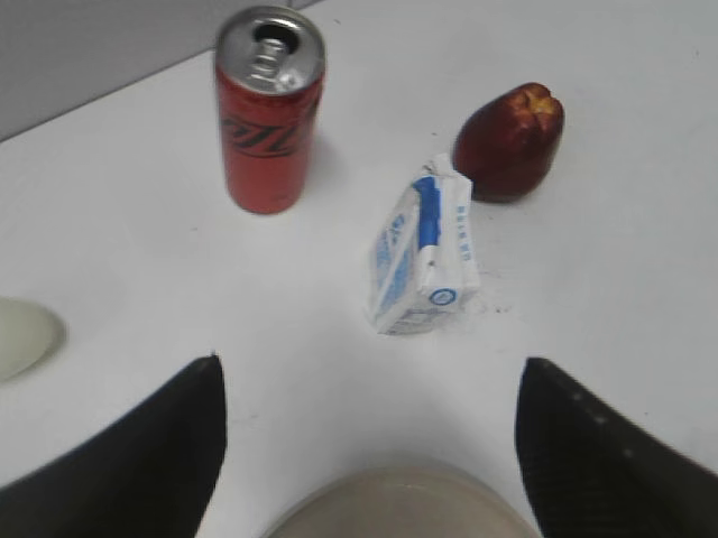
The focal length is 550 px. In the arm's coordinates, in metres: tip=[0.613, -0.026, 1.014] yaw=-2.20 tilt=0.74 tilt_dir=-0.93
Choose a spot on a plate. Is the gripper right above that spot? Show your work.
Plate: pixel (403, 509)
Where the gripper would land: (264, 431)
Error right in the picture ≈ 0.079 m
Error up in the picture ≈ -0.042 m
Picture right, in the arm's axes = (cos(yaw), sin(yaw)) = (cos(-2.20), sin(-2.20)) = (-0.589, -0.808)
Picture up, in the arm's axes = (-sin(yaw), cos(yaw)) = (0.808, -0.589)
Move = error right × picture right + error up × picture up = 0.079 × (-0.589, -0.808) + (-0.042) × (0.808, -0.589) = (-0.080, -0.039) m
Goal = tip + move = (0.613, -0.026) + (-0.080, -0.039) = (0.533, -0.065) m
Length of the move = √((-0.080)² + (-0.039)²) = 0.089 m
Lined up (within 0.02 m)? 0.089 ≥ 0.02, so no
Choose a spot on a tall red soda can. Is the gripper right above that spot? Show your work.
Tall red soda can: pixel (267, 111)
Where the gripper would land: (264, 431)
Error right in the picture ≈ -0.021 m
Error up in the picture ≈ 0.152 m
Picture right, in the arm's axes = (cos(yaw), sin(yaw)) = (cos(-2.20), sin(-2.20)) = (-0.589, -0.808)
Picture up, in the arm's axes = (-sin(yaw), cos(yaw)) = (0.808, -0.589)
Move = error right × picture right + error up × picture up = -0.021 × (-0.589, -0.808) + 0.152 × (0.808, -0.589) = (0.135, -0.073) m
Goal = tip + move = (0.613, -0.026) + (0.135, -0.073) = (0.748, -0.099) m
Length of the move = √(0.135² + (-0.073)²) = 0.153 m
Lined up (within 0.02 m)? 0.153 ≥ 0.02, so no
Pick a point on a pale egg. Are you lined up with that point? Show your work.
Pale egg: pixel (20, 337)
Where the gripper would land: (264, 431)
Error right in the picture ≈ -0.145 m
Error up in the picture ≈ 0.050 m
Picture right, in the arm's axes = (cos(yaw), sin(yaw)) = (cos(-2.20), sin(-2.20)) = (-0.589, -0.808)
Picture up, in the arm's axes = (-sin(yaw), cos(yaw)) = (0.808, -0.589)
Move = error right × picture right + error up × picture up = -0.145 × (-0.589, -0.808) + 0.050 × (0.808, -0.589) = (0.126, 0.088) m
Goal = tip + move = (0.613, -0.026) + (0.126, 0.088) = (0.739, 0.062) m
Length of the move = √(0.126² + 0.088²) = 0.154 m
Lined up (within 0.02 m)? 0.154 ≥ 0.02, so no
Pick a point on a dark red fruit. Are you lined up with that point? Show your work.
Dark red fruit: pixel (507, 141)
Where the gripper would land: (264, 431)
Error right in the picture ≈ 0.144 m
Error up in the picture ≈ 0.189 m
Picture right, in the arm's axes = (cos(yaw), sin(yaw)) = (cos(-2.20), sin(-2.20)) = (-0.589, -0.808)
Picture up, in the arm's axes = (-sin(yaw), cos(yaw)) = (0.808, -0.589)
Move = error right × picture right + error up × picture up = 0.144 × (-0.589, -0.808) + 0.189 × (0.808, -0.589) = (0.068, -0.228) m
Goal = tip + move = (0.613, -0.026) + (0.068, -0.228) = (0.681, -0.254) m
Length of the move = √(0.068² + (-0.228)²) = 0.238 m
Lined up (within 0.02 m)? 0.238 ≥ 0.02, so no
